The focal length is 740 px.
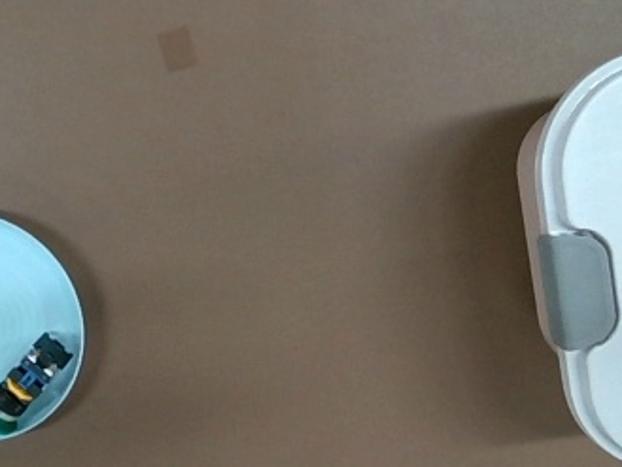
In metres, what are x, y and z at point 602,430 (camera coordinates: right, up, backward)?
(0.161, -0.110, -0.420)

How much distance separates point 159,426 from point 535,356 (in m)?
0.30

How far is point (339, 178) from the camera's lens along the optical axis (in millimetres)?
552

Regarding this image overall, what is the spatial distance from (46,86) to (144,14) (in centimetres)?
9.2

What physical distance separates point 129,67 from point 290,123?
0.13 m

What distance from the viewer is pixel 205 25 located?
1.760 ft

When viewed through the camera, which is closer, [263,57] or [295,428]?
[263,57]

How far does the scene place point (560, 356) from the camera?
1.386 feet

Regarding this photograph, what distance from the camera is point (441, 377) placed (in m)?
0.57

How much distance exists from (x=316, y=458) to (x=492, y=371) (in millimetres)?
153

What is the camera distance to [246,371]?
22.43 inches

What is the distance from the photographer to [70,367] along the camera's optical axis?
555 mm

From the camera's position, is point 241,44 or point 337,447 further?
point 337,447

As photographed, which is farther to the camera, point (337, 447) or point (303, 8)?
point (337, 447)

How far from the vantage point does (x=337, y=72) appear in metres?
0.54

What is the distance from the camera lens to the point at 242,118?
54.5cm

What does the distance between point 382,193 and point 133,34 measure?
0.22 m

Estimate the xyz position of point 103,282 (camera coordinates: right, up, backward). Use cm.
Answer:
(-16.3, -3.8, -55.9)

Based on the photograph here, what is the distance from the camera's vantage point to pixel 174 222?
554 millimetres

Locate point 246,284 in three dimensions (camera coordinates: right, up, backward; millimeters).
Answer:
(-50, -39, -561)

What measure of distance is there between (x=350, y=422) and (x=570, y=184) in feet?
0.88
